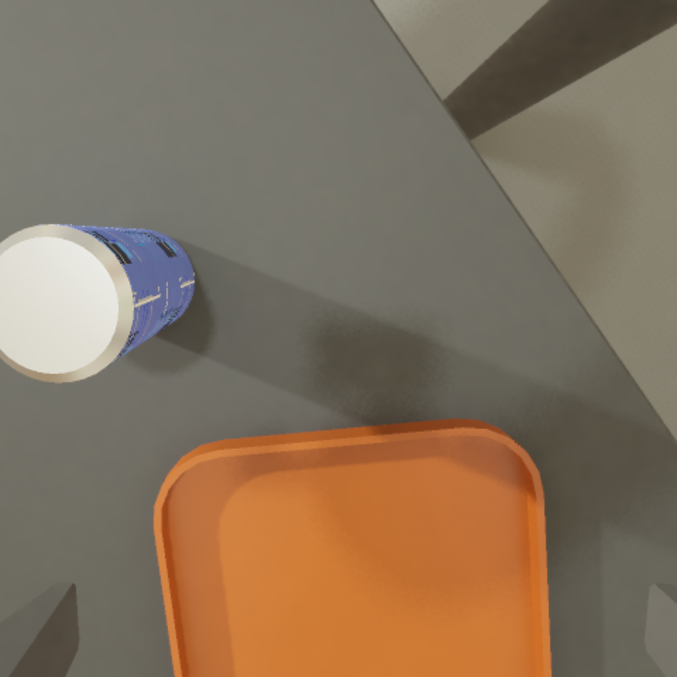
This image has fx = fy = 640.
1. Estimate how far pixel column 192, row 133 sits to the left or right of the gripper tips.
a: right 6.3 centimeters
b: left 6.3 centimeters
b
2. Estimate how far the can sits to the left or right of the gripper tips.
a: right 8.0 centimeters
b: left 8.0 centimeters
b
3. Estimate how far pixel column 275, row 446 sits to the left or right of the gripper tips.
Left 2.0 centimeters
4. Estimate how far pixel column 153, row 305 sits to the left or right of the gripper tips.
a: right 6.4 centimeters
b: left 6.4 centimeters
b
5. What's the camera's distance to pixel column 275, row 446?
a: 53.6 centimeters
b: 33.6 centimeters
b
